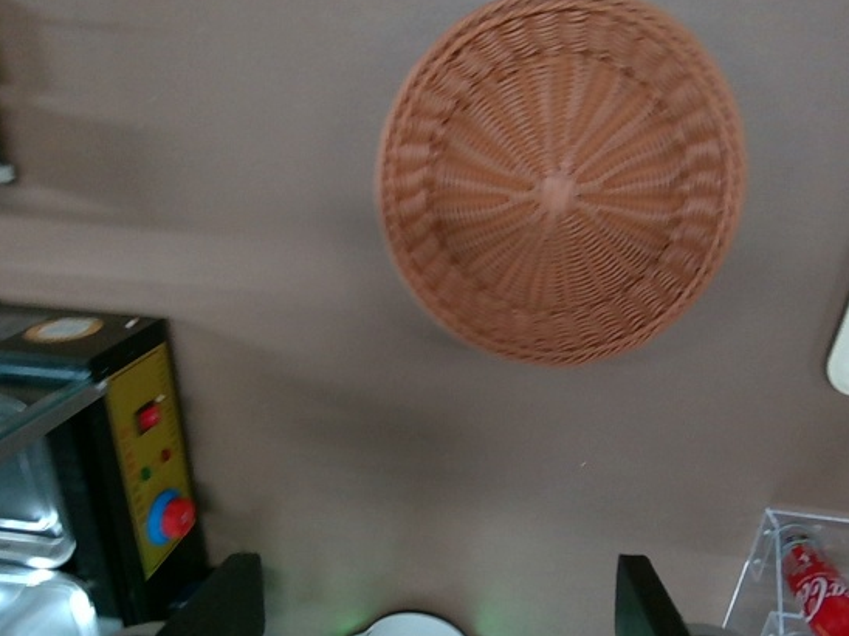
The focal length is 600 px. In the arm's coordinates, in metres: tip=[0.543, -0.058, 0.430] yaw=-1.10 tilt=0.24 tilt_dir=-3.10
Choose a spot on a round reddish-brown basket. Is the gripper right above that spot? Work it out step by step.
Round reddish-brown basket: pixel (563, 181)
Spot straight below the gripper: (518, 258)
Error right in the picture ≈ 0.038 m
Error up in the picture ≈ 0.067 m
Picture right, in the arm's axes = (cos(yaw), sin(yaw)) = (cos(-1.10), sin(-1.10)) = (0.454, -0.891)
Picture up, in the arm's axes = (-sin(yaw), cos(yaw)) = (0.891, 0.454)
Move = error right × picture right + error up × picture up = 0.038 × (0.454, -0.891) + 0.067 × (0.891, 0.454) = (0.077, -0.003) m
Target = tip + move = (0.543, -0.058) + (0.077, -0.003) = (0.620, -0.061) m
Distance to move = √(0.077² + (-0.003)²) = 0.077 m
Lined up (within 0.02 m)? 0.077 ≥ 0.02, so no
